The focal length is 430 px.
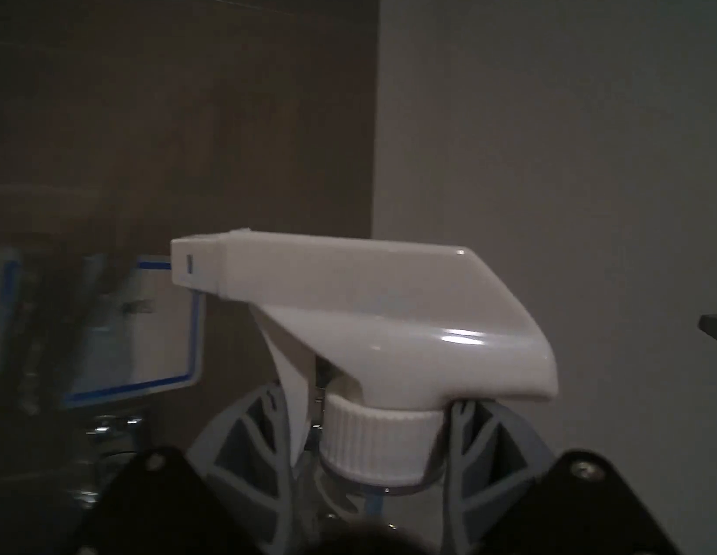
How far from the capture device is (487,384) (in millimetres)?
98

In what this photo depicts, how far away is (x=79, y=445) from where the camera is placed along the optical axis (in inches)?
6.00

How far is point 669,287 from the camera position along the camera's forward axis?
0.433 meters

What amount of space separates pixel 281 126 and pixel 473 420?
7.30 inches

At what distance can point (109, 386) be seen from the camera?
162mm

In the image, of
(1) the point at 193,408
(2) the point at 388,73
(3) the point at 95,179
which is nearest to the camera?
(3) the point at 95,179

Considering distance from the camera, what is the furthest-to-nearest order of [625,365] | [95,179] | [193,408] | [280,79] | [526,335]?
[625,365]
[280,79]
[193,408]
[95,179]
[526,335]

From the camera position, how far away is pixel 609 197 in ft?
1.504

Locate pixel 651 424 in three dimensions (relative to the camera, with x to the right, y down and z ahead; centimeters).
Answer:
(33.8, 17.2, 44.7)

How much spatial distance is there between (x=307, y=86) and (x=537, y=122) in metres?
0.363

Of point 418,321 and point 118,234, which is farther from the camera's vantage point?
point 118,234

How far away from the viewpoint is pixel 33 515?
0.447ft

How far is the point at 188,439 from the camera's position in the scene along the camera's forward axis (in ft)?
0.635

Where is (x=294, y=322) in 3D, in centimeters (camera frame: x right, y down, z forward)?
(-1.6, 1.1, 10.6)

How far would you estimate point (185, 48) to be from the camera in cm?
17.5

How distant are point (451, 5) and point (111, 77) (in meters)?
0.516

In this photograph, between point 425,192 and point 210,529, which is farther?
point 425,192

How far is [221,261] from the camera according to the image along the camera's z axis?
0.115m

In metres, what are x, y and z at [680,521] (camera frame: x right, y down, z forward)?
(0.382, 0.294, 0.428)

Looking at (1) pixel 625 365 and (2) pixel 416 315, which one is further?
(1) pixel 625 365

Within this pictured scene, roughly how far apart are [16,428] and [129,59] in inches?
5.70

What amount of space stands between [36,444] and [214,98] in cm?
16.1

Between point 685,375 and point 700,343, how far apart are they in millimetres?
39
